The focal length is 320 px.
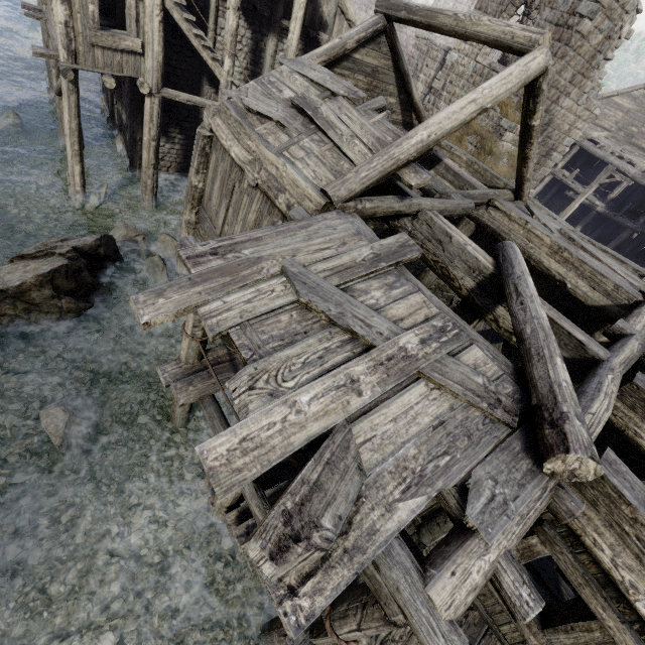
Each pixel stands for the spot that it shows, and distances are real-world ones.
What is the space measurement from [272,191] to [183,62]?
10224 millimetres

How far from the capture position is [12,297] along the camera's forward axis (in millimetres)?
7547

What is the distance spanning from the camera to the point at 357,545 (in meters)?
2.57

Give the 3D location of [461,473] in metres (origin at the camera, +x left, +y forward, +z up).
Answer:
(-1.32, 3.08, -1.44)

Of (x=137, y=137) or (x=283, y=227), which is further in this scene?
(x=137, y=137)

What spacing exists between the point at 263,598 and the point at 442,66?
2572cm

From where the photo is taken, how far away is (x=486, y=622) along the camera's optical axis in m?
4.83

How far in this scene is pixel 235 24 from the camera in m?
10.4

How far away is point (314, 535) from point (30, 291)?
8.76 m

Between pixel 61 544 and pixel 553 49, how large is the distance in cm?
2245

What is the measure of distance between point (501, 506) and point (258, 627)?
5571 mm

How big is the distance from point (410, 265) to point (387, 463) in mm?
11746

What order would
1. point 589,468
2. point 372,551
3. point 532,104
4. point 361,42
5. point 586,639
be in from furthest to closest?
point 361,42, point 532,104, point 586,639, point 589,468, point 372,551

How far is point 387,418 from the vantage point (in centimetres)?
328

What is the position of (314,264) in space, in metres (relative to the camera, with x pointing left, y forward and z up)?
(0.10, 4.42, 0.79)

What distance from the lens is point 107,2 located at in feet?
43.8

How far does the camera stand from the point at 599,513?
350 cm

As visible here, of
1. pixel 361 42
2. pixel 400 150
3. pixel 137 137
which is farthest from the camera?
pixel 137 137

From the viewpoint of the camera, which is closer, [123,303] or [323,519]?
[323,519]

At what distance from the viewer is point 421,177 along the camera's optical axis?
582 cm

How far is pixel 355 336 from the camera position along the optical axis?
3812mm

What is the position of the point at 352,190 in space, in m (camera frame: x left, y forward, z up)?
(-0.51, 5.54, 2.26)

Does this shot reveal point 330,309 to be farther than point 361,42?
No
